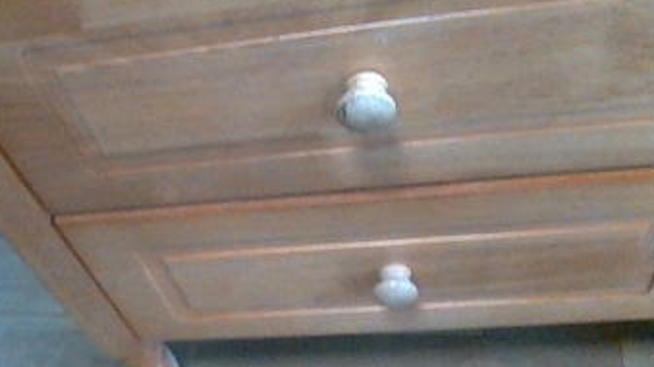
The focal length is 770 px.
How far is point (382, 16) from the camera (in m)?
0.303
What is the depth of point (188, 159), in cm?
38.5
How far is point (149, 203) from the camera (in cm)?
41.9
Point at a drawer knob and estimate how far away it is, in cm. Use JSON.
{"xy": [365, 109], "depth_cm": 32.0}
